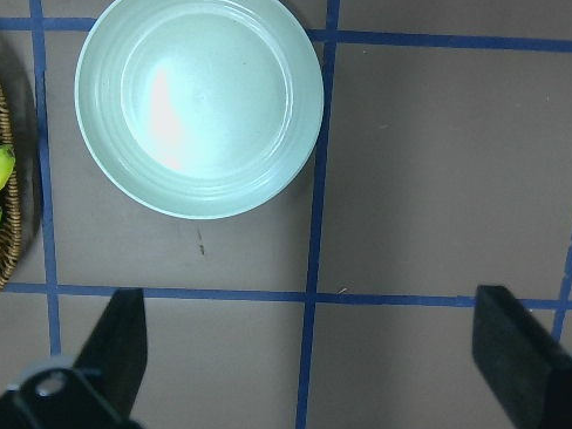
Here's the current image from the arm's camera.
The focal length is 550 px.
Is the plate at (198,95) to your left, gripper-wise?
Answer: yes
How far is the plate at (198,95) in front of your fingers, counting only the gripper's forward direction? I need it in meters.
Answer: The fingertips would draw even with the plate at (198,95) after a forward move of 0.305 m.
